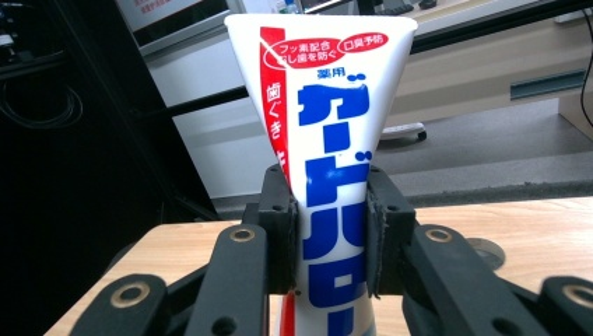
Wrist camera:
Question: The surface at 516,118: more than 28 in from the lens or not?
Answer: Yes.

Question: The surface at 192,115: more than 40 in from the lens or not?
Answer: Yes.

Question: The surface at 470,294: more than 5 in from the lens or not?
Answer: No.

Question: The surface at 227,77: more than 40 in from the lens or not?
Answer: Yes.

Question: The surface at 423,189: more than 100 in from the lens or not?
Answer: No.

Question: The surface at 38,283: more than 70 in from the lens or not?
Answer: No.

